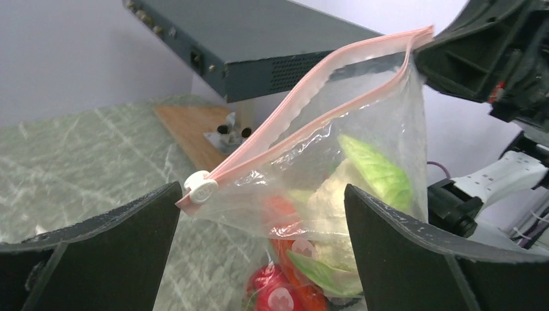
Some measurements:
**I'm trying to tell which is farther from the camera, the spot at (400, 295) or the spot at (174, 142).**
The spot at (174, 142) is further.

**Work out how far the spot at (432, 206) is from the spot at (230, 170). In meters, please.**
Close to 0.397 meters.

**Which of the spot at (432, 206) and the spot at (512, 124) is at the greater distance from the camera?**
The spot at (512, 124) is the farther one.

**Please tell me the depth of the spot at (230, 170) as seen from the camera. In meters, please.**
Looks like 0.143 meters.

